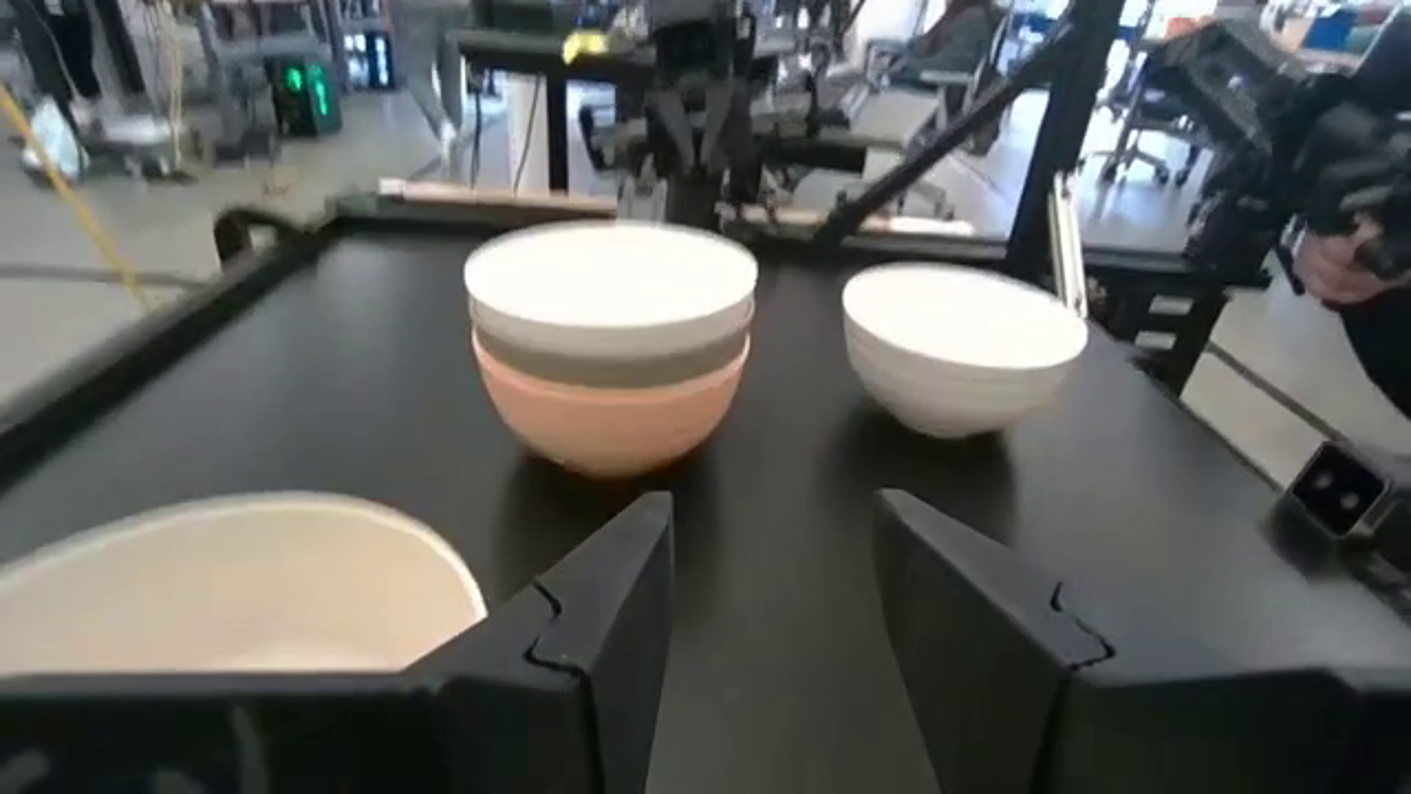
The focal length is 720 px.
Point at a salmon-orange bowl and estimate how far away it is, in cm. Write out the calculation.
Location: (609, 431)
Opposite edges: (495, 405), (726, 411)
Span in pixels = √((726 − 495)² + (411 − 405)²) = 231 px
Actual span ≈ 11.8 cm
Depth = focal length × actual span / span in pixels = 720 × 11.8 / 231 = 36.8 cm
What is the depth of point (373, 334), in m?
0.546
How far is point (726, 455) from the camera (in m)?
0.439
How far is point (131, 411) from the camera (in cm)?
43.5
